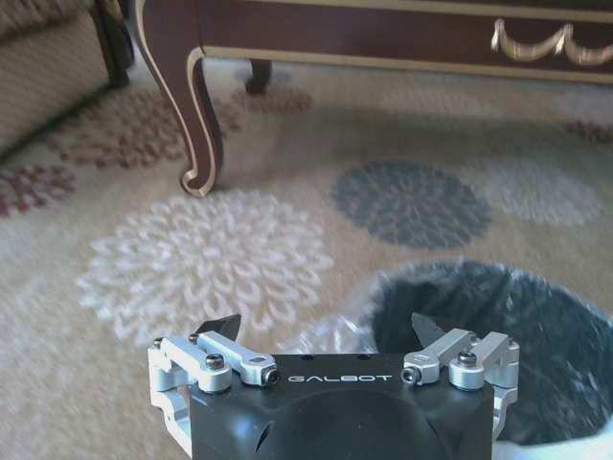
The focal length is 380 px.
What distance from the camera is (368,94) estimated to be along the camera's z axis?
146.8 centimetres

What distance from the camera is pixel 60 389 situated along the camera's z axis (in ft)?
1.616

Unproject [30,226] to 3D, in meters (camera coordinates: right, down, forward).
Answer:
(-0.556, -0.016, 0.748)

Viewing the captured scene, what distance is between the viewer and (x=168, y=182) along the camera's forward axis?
902 mm

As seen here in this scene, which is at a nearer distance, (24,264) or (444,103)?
(24,264)

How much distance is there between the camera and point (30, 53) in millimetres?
929

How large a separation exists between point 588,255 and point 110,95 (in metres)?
1.477

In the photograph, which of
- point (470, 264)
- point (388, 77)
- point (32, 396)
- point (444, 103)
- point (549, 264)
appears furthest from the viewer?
point (388, 77)

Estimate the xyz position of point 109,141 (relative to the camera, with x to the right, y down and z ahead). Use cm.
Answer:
(-55.6, -26.1, 104.9)

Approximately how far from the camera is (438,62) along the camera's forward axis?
2.159ft

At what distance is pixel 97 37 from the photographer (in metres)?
1.189

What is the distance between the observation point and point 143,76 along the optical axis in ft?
4.889

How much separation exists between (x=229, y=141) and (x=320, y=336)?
90.6 centimetres

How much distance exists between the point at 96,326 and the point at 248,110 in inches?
35.51

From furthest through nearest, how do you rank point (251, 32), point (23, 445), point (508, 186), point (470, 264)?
point (508, 186)
point (251, 32)
point (23, 445)
point (470, 264)

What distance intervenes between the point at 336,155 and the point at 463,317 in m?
0.757

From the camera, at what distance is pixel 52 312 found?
58.8 centimetres

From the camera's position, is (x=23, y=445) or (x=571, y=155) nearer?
(x=23, y=445)

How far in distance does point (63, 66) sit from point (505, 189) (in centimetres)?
124.2

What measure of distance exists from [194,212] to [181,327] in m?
0.306

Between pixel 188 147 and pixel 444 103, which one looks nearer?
pixel 188 147

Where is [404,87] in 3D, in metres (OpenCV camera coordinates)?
(0.396, -0.607, 1.556)

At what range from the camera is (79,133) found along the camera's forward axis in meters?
1.075
